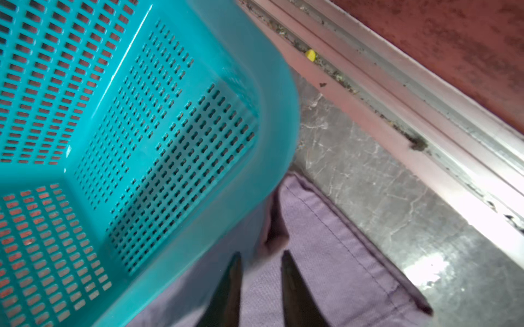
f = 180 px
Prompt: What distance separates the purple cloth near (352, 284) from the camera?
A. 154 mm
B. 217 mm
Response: A

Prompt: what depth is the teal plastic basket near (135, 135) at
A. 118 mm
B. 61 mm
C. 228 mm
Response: C

